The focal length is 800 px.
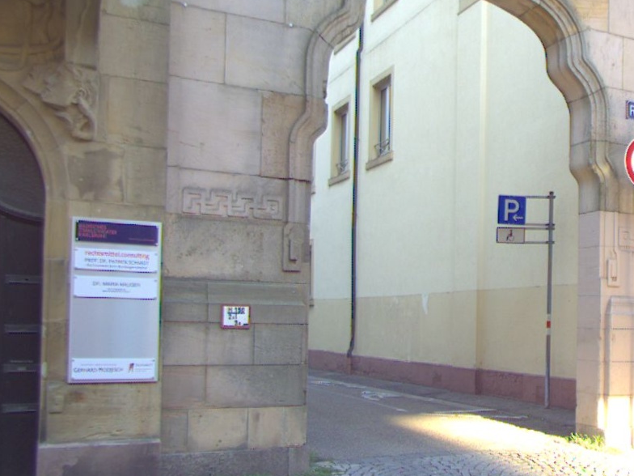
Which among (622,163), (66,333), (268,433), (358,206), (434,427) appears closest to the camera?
(66,333)

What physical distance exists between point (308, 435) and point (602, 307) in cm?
346

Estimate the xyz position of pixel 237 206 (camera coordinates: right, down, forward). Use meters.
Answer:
(-0.67, -0.25, 7.26)

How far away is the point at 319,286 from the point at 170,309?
47.7ft

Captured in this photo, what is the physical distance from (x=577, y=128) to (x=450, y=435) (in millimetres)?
3575

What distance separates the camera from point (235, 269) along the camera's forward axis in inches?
280

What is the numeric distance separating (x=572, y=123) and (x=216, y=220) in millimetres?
4206

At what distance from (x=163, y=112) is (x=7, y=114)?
1.20m

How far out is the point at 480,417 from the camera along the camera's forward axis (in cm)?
992

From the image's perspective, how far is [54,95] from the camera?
6301 mm

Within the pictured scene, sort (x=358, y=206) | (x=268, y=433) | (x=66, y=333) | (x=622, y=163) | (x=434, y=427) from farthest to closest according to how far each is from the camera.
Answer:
(x=358, y=206)
(x=434, y=427)
(x=622, y=163)
(x=268, y=433)
(x=66, y=333)

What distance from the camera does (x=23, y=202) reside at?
6567 mm

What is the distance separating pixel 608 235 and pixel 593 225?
203 mm

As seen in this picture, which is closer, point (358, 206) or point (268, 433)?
point (268, 433)

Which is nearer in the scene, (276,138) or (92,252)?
(92,252)

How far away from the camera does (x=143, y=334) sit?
21.2 ft

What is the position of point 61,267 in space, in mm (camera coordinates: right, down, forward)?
(-1851, 227, 6294)

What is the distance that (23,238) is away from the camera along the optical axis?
6.53m

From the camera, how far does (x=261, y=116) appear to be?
7.32m

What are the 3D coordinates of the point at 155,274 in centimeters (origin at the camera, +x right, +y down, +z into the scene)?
(-123, 29, 654)

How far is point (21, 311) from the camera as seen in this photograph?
256 inches

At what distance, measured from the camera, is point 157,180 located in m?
6.85

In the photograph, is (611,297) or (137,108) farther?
(611,297)
